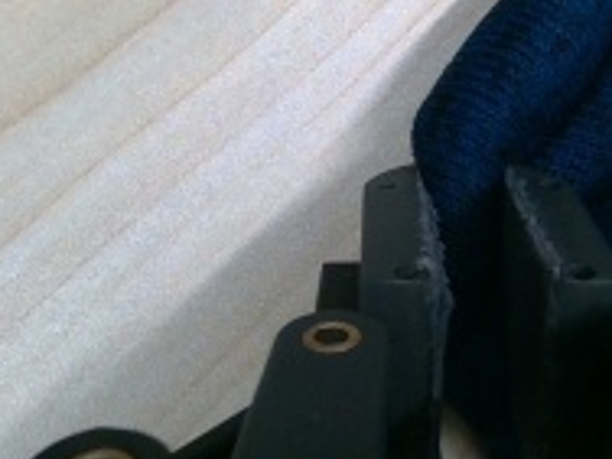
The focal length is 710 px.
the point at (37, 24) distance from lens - 4.8 in
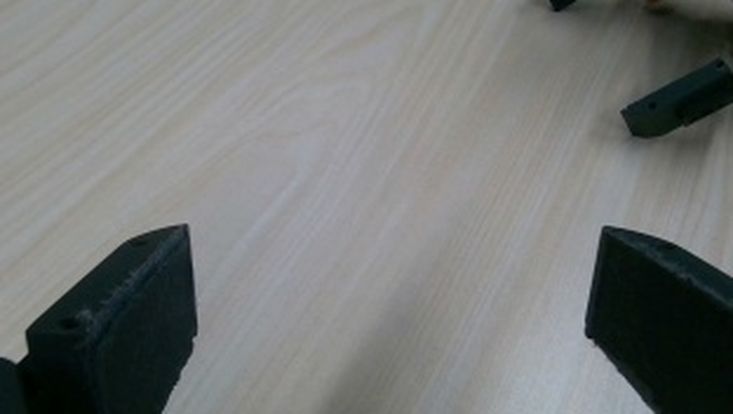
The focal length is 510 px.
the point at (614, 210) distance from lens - 8.5 in
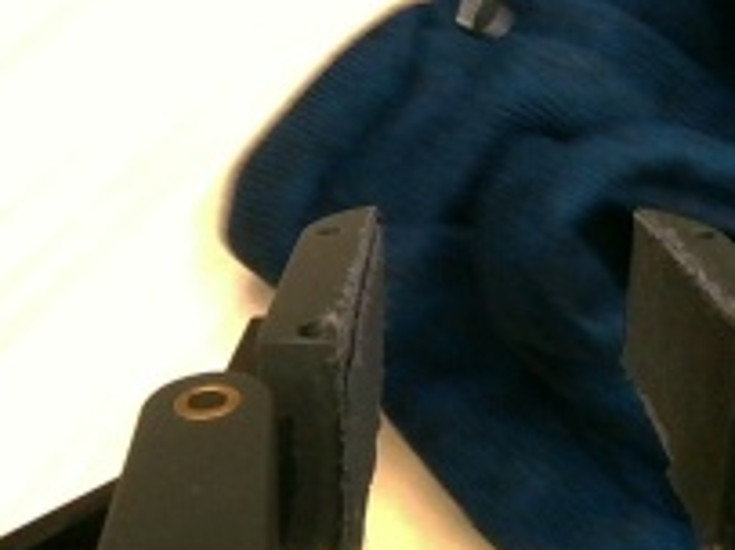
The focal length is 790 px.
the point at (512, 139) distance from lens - 6.5 in
